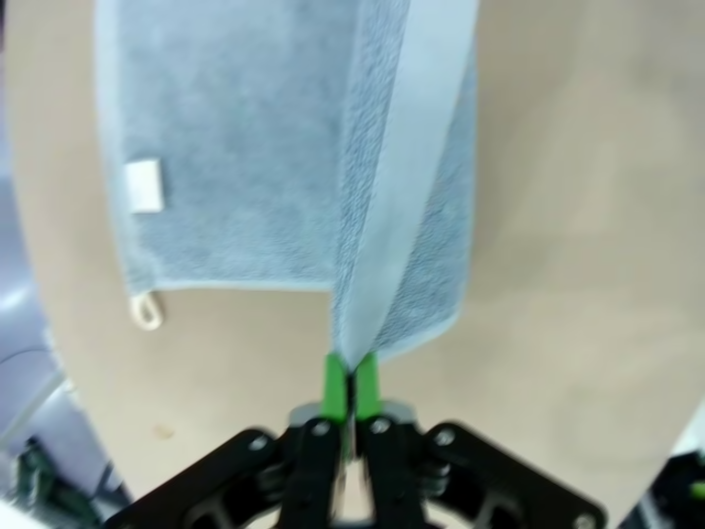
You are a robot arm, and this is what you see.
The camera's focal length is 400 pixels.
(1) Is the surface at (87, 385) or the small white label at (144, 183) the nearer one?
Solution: small white label at (144, 183)
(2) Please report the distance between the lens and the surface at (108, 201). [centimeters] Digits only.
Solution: 23.0
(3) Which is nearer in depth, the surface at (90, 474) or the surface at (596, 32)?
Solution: surface at (596, 32)
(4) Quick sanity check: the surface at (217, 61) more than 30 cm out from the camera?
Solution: no
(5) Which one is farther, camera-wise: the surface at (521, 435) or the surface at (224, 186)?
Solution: surface at (521, 435)
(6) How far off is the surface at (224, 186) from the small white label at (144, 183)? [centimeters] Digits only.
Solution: 5.5
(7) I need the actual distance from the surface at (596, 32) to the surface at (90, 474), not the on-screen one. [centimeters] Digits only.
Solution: 291.2
